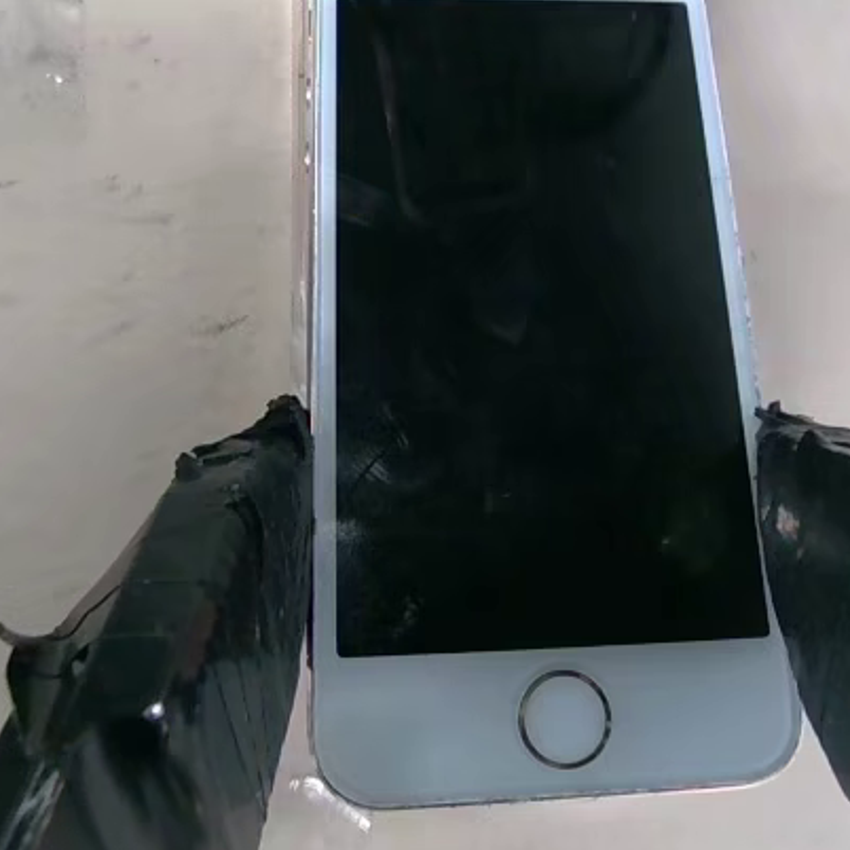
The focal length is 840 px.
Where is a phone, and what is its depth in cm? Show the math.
Pixel: (536, 330)
Endpoints: (311, 357), (749, 357)
Apparent size = 749 − 311 = 438 px
Physical size ≈ 5.4 cm
Distance = focal length × physical size ÷ apparent size = 840 × 5.4 ÷ 438 = 10.4 cm
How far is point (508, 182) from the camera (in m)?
0.108
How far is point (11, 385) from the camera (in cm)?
12.4
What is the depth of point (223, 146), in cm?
13.4
